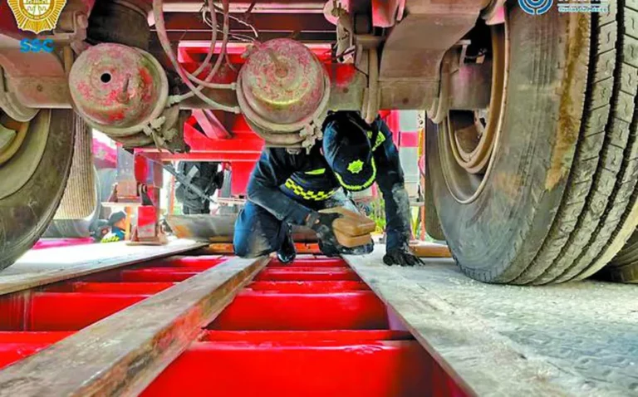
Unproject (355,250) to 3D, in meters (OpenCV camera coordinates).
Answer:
(0.23, 0.32, 2.92)

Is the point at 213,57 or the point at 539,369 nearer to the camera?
the point at 539,369

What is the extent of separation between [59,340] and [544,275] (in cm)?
123

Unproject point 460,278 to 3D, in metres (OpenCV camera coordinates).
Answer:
(0.48, 0.27, 1.59)

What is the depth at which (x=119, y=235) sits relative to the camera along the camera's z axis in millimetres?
5703

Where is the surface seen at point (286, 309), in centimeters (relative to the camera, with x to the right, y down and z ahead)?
(-9, 30, 130)

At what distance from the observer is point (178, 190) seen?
5.99 meters

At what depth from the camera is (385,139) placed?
2555 millimetres

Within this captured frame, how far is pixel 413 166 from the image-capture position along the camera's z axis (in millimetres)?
3430

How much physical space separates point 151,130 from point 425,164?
1272 millimetres

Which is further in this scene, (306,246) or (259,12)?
(306,246)

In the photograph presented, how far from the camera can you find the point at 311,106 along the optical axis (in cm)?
137

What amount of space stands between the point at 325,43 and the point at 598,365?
185 cm

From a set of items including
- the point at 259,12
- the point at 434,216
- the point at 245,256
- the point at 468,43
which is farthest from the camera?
the point at 245,256

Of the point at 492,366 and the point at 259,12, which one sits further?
the point at 259,12

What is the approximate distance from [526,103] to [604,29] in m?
0.22

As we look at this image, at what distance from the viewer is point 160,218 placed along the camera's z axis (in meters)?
4.25

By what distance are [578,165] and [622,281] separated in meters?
0.65

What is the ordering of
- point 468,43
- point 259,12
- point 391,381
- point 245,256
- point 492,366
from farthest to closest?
point 245,256
point 259,12
point 468,43
point 391,381
point 492,366

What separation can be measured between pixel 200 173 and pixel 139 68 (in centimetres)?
439

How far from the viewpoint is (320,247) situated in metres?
3.42

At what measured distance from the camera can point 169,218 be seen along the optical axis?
12.3 ft

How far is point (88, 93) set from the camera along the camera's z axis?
50.9 inches
